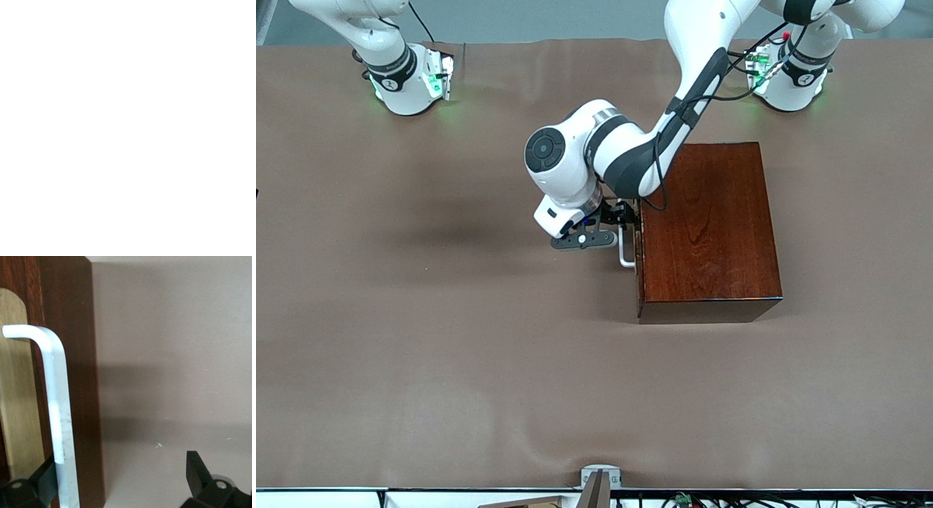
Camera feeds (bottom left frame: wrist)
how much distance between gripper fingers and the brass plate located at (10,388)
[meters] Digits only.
0.100

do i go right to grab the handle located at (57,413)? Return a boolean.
false

